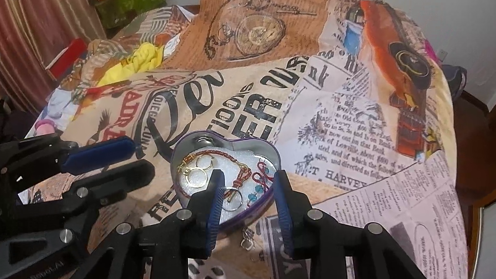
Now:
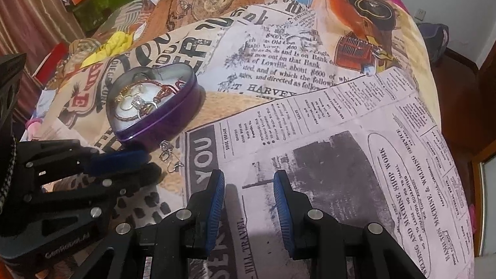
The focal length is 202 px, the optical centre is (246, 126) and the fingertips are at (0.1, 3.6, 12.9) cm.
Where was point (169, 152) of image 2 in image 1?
[251, 239]
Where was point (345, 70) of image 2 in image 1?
[403, 157]
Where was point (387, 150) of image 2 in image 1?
[425, 238]
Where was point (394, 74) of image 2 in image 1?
[437, 160]
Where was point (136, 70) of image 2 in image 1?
[201, 134]
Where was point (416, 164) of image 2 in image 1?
[441, 247]
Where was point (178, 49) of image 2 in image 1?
[243, 105]
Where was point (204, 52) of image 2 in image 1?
[274, 116]
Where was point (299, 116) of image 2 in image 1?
[369, 210]
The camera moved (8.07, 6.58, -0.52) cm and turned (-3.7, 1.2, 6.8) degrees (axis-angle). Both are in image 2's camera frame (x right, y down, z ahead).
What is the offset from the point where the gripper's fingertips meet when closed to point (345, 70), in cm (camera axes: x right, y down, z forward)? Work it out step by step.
Match in image 1: (403, 157)
Lens distortion: too large to triangulate
Estimated depth ~ 20.0 cm
Right of the camera ~ 11.2 cm
Down from the camera ~ -6.3 cm
From the fingertips = (right, down, depth) - fingertips = (11.2, -6.3, 20.0) - (0.1, 3.6, 12.9) = (11.1, -9.9, 7.1) cm
Between the fingers? no
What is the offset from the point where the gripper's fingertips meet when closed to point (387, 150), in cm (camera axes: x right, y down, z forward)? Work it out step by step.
Match in image 1: (425, 238)
Lens distortion: too large to triangulate
Estimated depth ~ 13.7 cm
Right of the camera ~ 11.7 cm
Down from the camera ~ 2.0 cm
From the fingertips = (right, down, depth) - fingertips = (11.7, 2.0, 13.7) - (0.1, 3.6, 12.9) = (11.6, -1.6, 0.8) cm
Between the fingers? no
